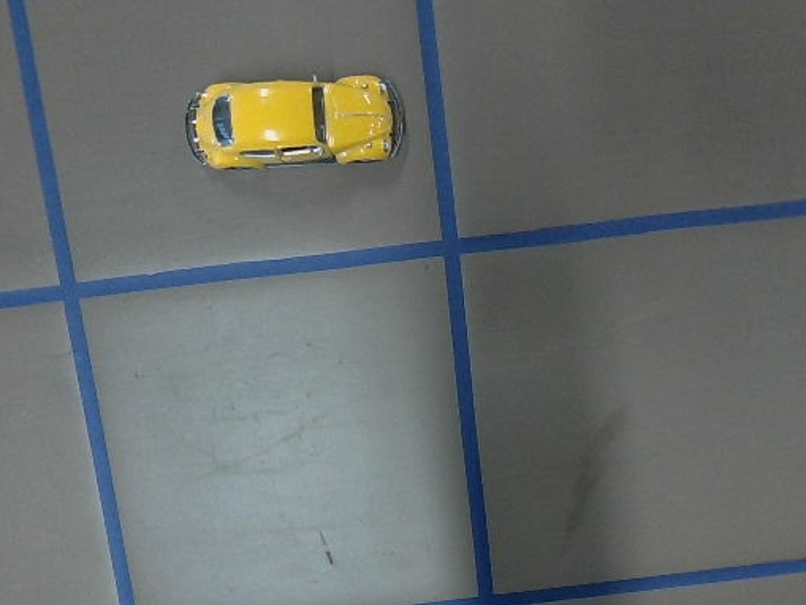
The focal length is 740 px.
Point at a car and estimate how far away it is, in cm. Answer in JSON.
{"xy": [243, 125], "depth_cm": 41.9}
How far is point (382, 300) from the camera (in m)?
0.464
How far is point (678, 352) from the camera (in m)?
0.476
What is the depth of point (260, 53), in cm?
43.6
